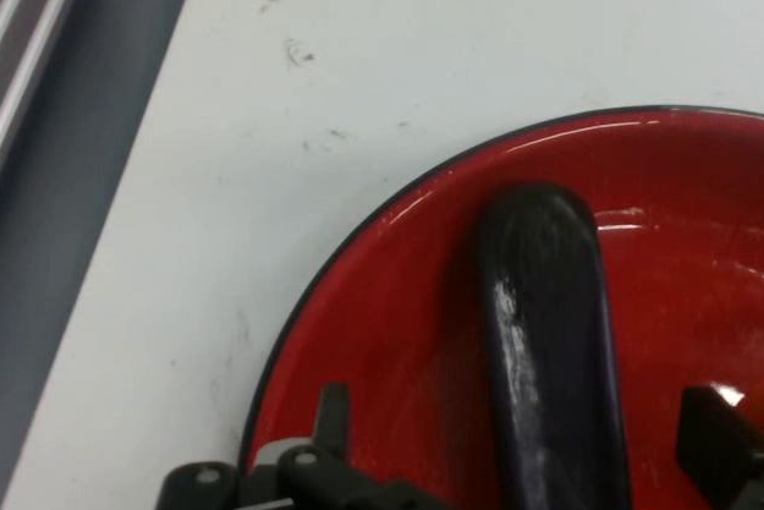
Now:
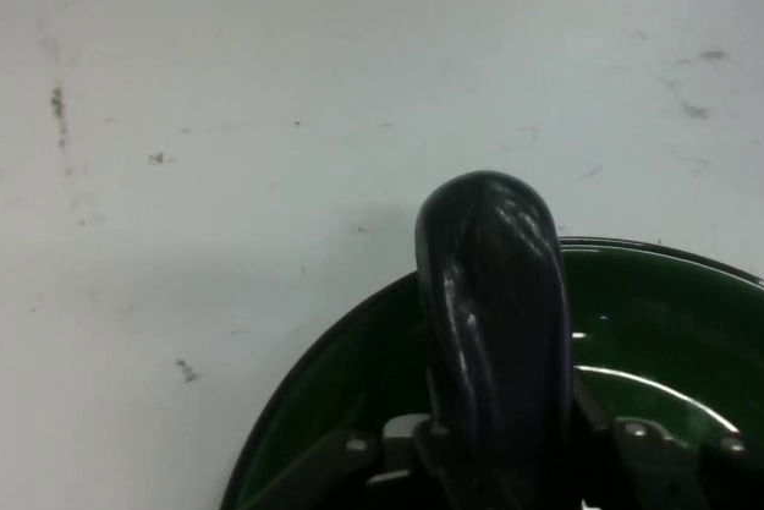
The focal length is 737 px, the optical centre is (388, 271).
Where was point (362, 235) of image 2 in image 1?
out of view
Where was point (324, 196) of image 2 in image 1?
out of view
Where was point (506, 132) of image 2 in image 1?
out of view
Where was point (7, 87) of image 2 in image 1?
out of view
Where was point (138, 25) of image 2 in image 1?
out of view
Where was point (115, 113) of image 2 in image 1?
out of view
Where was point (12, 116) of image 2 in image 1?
out of view
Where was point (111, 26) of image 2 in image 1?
out of view
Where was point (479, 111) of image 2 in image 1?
out of view
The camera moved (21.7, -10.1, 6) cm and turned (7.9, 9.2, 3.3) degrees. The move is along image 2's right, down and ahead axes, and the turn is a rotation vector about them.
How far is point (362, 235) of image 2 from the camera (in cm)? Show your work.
In image 1: out of view, so can't triangulate
Depth by eye ≈ 28.7 cm
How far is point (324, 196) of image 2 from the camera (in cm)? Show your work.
In image 1: out of view, so can't triangulate
Depth by eye ≈ 29.8 cm
